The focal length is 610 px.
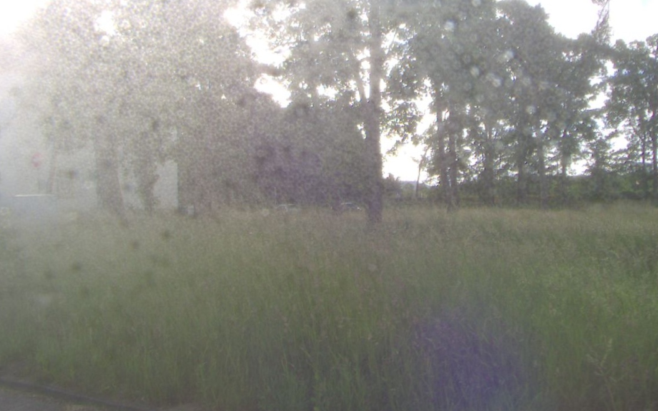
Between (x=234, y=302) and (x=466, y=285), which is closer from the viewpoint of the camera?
(x=466, y=285)

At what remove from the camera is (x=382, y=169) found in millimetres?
20438

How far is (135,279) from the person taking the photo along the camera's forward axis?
5.10m

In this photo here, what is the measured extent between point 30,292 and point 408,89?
15.1 meters

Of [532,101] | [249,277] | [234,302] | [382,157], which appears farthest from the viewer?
[532,101]

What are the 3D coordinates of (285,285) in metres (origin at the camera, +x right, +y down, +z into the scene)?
(-0.31, 0.57, 4.53)

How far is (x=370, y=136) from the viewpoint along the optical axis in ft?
66.6

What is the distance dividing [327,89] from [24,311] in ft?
63.3

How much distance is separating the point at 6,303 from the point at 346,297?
3603 millimetres

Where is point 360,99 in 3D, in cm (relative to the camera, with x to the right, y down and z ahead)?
(106, -342, 2060)

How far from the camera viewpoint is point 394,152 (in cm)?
2246

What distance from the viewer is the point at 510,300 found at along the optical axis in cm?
401

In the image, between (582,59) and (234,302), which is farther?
(582,59)

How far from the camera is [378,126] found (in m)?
20.3

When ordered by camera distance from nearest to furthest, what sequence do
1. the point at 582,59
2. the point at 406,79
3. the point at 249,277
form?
the point at 249,277 < the point at 582,59 < the point at 406,79

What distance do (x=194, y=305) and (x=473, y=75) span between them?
1635 centimetres

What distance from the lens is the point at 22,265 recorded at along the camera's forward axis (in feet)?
20.9

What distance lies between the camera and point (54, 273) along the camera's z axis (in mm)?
6341

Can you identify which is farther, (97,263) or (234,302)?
(97,263)

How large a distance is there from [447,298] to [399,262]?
536mm

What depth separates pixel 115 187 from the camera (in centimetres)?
1816

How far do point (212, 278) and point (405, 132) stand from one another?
55.4ft

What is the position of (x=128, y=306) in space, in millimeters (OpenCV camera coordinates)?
(-1660, 807, 5162)
